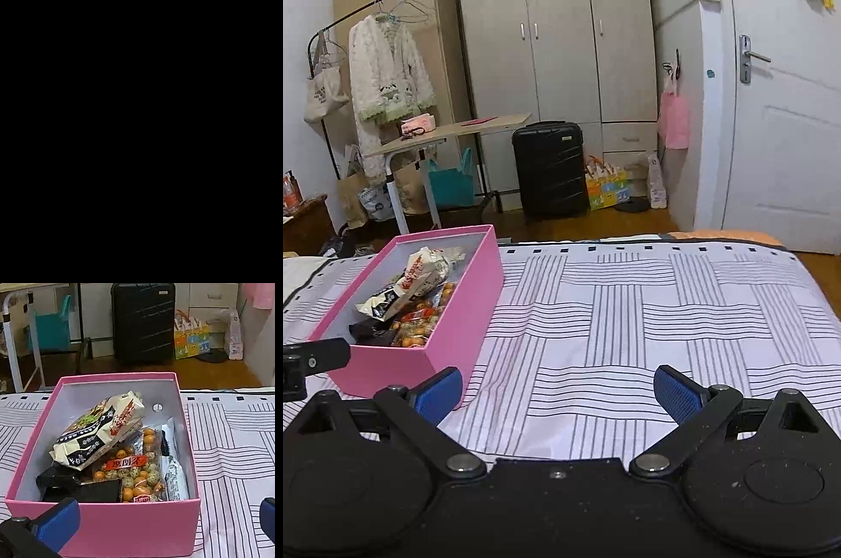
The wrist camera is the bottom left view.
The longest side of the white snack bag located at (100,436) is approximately 13 centimeters.
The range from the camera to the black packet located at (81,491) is 34 centimeters.
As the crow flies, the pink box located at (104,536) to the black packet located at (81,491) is 7 centimeters.
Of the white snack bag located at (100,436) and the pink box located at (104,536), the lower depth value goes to the pink box.
